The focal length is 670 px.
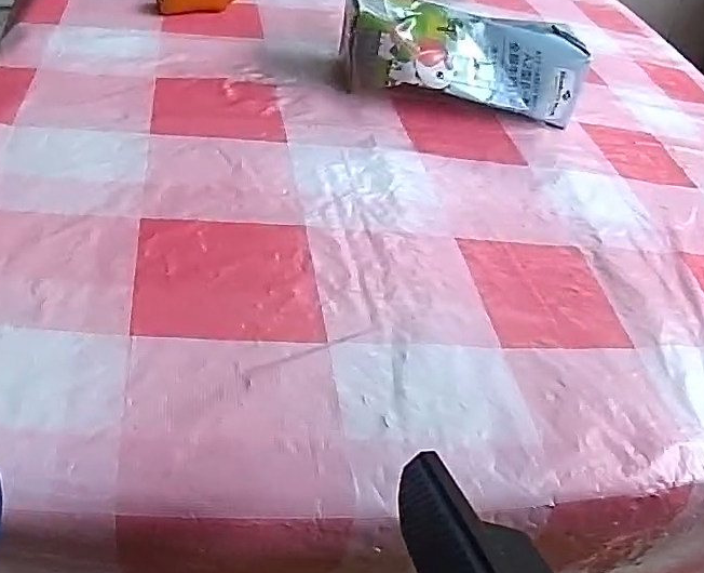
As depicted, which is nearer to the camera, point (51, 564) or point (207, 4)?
point (51, 564)

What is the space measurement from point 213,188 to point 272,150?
0.04m

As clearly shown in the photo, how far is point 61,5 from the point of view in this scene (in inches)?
12.84

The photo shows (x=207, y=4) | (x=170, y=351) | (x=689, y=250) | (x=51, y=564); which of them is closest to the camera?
(x=51, y=564)

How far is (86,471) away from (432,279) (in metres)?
0.13

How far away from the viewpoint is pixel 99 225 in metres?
0.20

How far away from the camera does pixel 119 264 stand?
0.19 metres

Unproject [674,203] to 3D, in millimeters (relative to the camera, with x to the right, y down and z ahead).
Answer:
(163, -40, 304)

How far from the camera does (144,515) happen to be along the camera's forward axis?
0.14 m

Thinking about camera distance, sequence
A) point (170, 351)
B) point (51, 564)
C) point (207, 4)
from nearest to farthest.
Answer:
point (51, 564)
point (170, 351)
point (207, 4)

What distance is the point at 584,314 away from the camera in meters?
0.23

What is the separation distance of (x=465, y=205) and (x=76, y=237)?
14.7 cm

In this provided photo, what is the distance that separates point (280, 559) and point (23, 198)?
0.15 m

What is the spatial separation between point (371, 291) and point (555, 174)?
13.3cm

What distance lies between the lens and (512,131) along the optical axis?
0.32m

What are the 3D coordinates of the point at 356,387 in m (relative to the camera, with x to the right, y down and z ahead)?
(0.002, 0.027, 0.180)

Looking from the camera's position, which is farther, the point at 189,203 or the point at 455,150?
the point at 455,150

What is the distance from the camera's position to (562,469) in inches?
6.88

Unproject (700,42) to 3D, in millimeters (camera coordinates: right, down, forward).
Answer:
(893, -578, 1408)

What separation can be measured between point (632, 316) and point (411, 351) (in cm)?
9.5

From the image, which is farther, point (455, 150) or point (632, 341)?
point (455, 150)

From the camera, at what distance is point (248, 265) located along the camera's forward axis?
20.7 cm

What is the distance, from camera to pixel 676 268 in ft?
0.86
